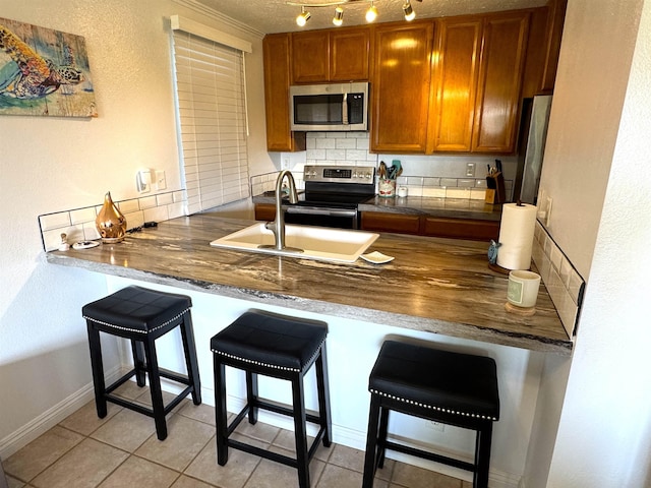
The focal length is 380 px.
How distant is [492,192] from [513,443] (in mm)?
2150

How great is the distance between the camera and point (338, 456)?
1781 mm

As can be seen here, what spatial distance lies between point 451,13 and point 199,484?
330 cm

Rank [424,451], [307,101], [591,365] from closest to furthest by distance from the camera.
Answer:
[591,365]
[424,451]
[307,101]

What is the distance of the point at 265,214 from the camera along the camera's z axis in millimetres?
3482

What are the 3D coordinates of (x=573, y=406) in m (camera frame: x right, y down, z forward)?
(0.70, 0.46, 1.09)

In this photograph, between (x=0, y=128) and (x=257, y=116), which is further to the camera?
(x=257, y=116)

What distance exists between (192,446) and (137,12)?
2353mm

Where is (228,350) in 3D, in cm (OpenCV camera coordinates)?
(-39, 42, 153)

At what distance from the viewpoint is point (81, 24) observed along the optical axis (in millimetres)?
1896

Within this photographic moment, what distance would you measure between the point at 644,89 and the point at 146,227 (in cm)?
236

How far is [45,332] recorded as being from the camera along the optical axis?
1940 millimetres

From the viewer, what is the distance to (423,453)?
1.47m

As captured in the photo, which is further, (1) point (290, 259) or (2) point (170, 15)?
(2) point (170, 15)

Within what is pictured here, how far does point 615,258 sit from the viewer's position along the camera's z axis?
957mm

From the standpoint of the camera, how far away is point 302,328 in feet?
5.37

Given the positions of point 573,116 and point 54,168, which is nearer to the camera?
point 573,116

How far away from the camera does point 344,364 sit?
68.5 inches

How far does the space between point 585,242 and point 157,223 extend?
2.27m

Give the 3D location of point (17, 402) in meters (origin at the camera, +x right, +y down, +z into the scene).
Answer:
(-1.48, 0.76, 1.84)

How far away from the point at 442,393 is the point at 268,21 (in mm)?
2940

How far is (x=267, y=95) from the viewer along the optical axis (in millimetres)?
3500

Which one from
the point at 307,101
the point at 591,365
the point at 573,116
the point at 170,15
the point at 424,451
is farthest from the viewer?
the point at 307,101
